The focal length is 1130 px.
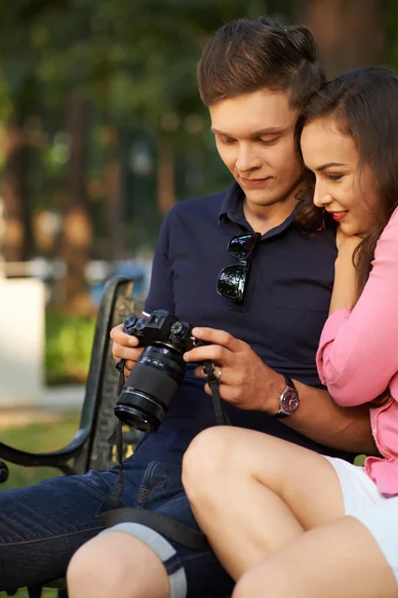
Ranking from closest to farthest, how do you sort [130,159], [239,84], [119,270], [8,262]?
[239,84] → [8,262] → [119,270] → [130,159]

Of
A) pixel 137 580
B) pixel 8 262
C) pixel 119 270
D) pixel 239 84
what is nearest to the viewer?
pixel 137 580

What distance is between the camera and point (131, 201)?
152 feet

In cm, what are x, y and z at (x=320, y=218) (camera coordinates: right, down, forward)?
(35, -23, 323)

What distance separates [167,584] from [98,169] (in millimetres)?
40566

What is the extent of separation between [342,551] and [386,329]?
1.84 ft

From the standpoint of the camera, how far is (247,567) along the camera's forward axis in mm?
2519

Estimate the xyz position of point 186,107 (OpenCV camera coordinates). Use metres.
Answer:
(-0.16, -2.37, 13.89)

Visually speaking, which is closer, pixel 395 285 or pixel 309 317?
pixel 395 285

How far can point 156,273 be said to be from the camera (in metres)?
3.56

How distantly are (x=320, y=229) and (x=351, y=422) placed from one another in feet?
1.87

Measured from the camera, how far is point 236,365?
285 cm

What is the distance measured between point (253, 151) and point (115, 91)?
1307cm

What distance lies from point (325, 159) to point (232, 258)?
1.76ft

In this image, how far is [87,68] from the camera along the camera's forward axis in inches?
589

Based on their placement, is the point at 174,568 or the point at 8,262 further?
the point at 8,262

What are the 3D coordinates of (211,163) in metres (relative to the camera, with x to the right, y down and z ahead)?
(0.31, -3.27, 27.19)

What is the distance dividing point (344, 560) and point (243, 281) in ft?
3.44

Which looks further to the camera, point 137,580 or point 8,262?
point 8,262

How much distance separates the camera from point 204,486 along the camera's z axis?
2556 mm

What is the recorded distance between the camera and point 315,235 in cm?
329

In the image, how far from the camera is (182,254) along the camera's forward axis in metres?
3.46

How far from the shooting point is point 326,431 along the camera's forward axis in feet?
10.1
